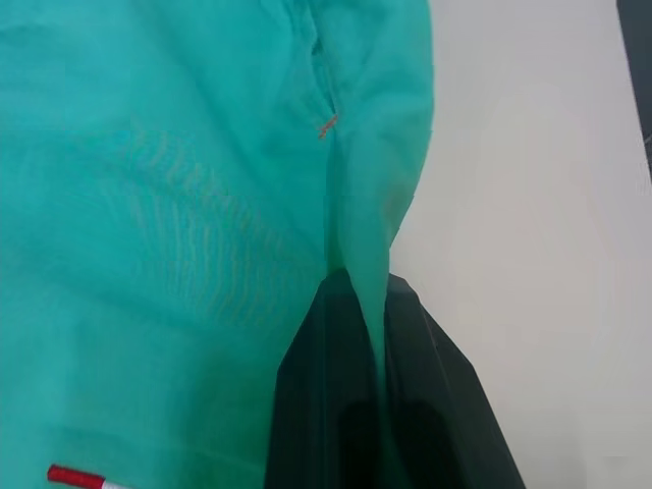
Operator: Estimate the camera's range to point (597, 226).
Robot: Roughly 12.4cm.
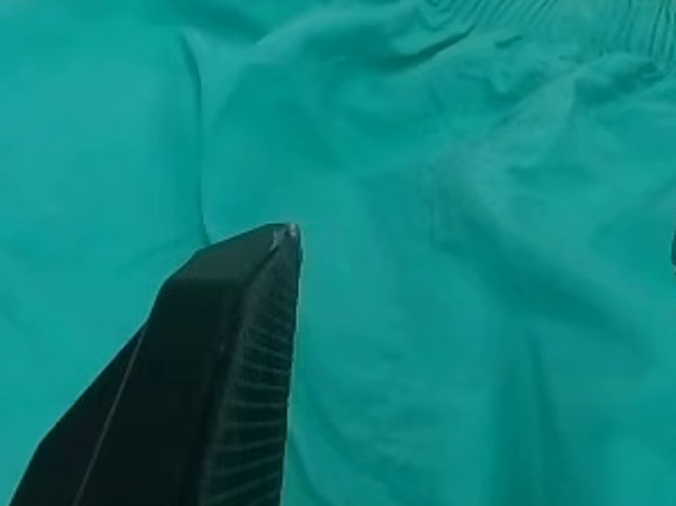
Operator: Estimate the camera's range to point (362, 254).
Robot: Roughly 20.6cm.
